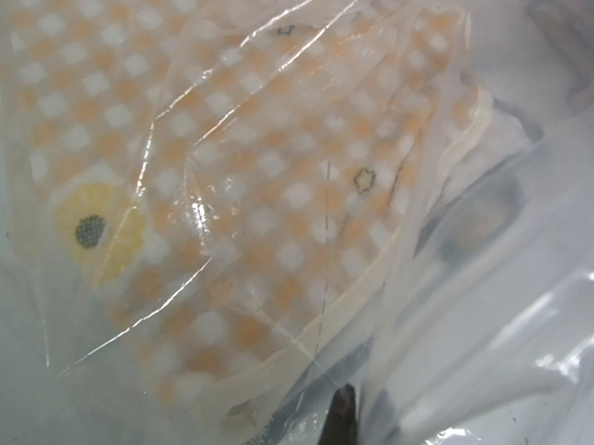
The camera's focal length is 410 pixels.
Prompt: At what distance from the camera does the spot at pixel (x=63, y=397) appear? Round it. Spell it out.
Response: Ten inches

Prompt: Can you tell how far the spot at pixel (x=66, y=47) is from the camera? Round it. Spell it out.
Response: Twelve inches

Prompt: Is the spot at pixel (x=66, y=52) less than 6.2 inches from the camera? True or false?
Response: False

